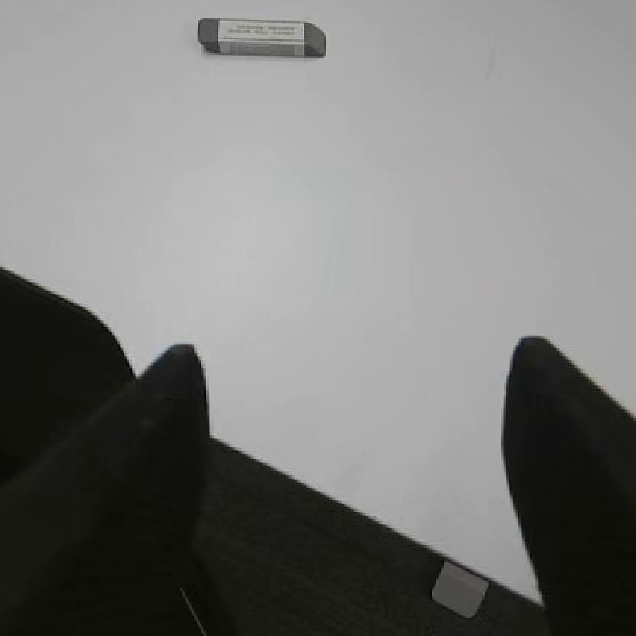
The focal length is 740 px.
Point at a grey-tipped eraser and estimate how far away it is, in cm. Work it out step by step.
Location: (230, 37)
Edge pixels: (198, 35), (324, 39)
Span in pixels = sqrt((324 - 198)**2 + (39 - 35)**2) = 126 px
Actual span ~ 6.3 cm
Distance from the camera = focal length * actual span / span in pixels = 740 * 6.3 / 126 = 37.0 cm
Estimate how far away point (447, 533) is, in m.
0.299
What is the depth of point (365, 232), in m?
0.349
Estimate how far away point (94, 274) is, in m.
0.331
